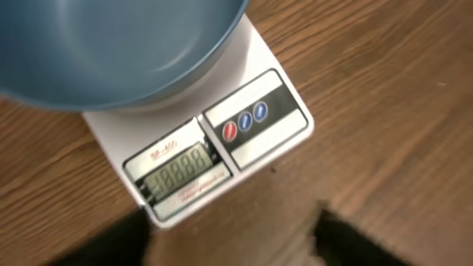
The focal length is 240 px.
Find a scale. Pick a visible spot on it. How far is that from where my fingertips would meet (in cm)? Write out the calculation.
Where the fingertips would meet: at (234, 218), depth ≈ 9.5 cm
Scale: at (185, 148), depth ≈ 18.6 cm
Ahead = object depth - fingertip depth = 18.6 - 9.5 = 9.1 cm
Right of the fingertips ≈ -3.9 cm
Down from the fingertips ≈ -2.2 cm
Straight-line distance = √(ahead² + right² + down²) = √(9.1² + (-3.9)² + (-2.2)²) = 10.1 cm
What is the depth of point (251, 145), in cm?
19.0
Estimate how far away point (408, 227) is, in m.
0.202
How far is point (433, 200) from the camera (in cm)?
20.4
